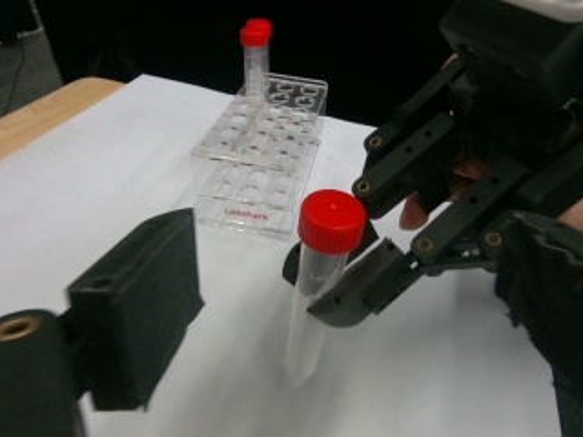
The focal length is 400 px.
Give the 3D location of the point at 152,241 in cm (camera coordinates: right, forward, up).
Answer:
(-3.0, 8.7, -0.5)

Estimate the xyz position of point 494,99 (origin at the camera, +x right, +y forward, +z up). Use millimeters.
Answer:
(80, 151, 47)

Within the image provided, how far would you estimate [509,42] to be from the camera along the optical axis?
0.379 ft

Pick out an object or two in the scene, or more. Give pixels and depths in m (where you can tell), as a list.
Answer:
- white bench [62,182]: 0.373 m
- clear tube [314,294]
- clear rack [257,159]

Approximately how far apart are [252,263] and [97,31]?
4.271ft

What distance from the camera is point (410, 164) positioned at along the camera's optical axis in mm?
166

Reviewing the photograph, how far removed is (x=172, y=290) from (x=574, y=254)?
0.267 ft

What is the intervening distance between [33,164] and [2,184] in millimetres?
34

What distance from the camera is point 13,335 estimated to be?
6.5cm

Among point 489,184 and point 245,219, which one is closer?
point 489,184

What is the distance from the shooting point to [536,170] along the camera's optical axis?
13.5cm

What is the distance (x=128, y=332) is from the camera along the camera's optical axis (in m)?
0.074

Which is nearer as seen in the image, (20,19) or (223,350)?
(223,350)

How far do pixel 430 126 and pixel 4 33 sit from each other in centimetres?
258.0

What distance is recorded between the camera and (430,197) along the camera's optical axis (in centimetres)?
19.4

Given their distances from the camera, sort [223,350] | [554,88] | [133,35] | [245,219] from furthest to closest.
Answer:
[133,35]
[245,219]
[223,350]
[554,88]

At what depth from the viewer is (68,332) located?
72 mm

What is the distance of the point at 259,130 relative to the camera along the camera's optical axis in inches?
13.12
